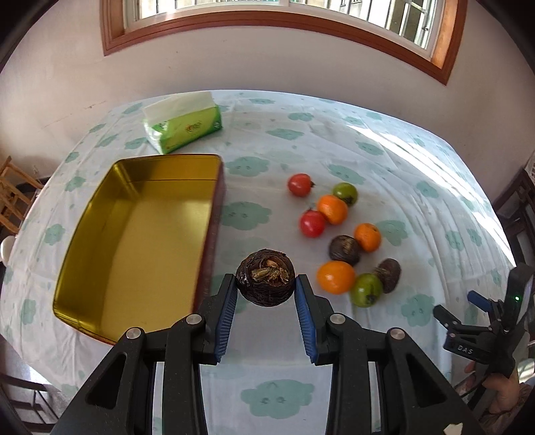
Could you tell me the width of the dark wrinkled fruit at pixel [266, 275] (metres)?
0.034 metres.
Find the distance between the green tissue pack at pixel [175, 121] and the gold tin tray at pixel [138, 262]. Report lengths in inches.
9.3 inches.
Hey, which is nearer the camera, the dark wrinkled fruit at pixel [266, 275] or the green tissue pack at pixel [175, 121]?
The dark wrinkled fruit.
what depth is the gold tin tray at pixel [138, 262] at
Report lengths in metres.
0.209 metres.
